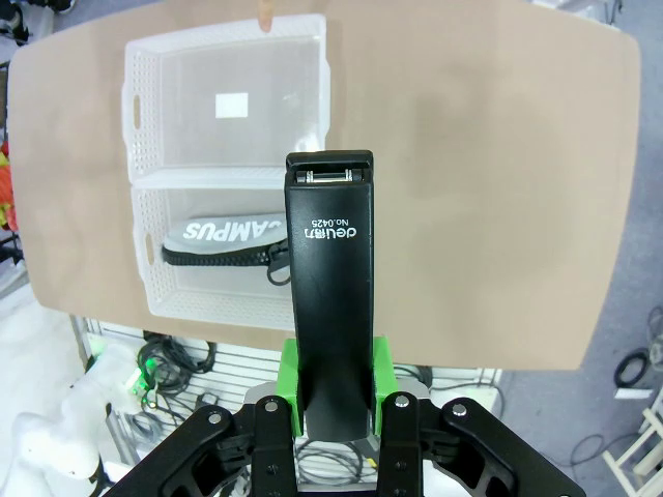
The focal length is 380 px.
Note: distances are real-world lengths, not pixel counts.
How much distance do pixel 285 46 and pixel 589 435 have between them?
8.019 ft

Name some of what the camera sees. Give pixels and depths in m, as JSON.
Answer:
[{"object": "stapler", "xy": [329, 312], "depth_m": 0.116}]

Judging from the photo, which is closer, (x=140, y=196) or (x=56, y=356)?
(x=140, y=196)

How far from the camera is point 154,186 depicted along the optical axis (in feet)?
1.61

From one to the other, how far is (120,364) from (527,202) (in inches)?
37.27

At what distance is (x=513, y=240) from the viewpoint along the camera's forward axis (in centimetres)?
52.3

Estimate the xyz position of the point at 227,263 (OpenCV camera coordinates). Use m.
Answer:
(-0.138, 0.011, 0.482)

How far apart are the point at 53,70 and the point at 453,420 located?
80.7cm

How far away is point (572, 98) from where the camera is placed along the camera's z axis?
43.5cm

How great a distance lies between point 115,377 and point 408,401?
35.76 inches

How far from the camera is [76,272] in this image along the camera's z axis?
65.5 centimetres

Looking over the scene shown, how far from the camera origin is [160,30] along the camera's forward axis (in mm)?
473

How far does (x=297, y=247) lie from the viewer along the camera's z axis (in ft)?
0.36

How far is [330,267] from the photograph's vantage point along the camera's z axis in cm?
11.2

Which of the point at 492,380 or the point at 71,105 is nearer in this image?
the point at 71,105

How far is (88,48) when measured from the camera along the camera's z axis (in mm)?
492

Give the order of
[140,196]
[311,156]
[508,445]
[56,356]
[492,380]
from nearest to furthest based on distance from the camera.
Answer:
[508,445]
[311,156]
[140,196]
[492,380]
[56,356]

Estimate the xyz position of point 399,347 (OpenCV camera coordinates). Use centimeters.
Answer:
(11.1, 15.4, 61.0)
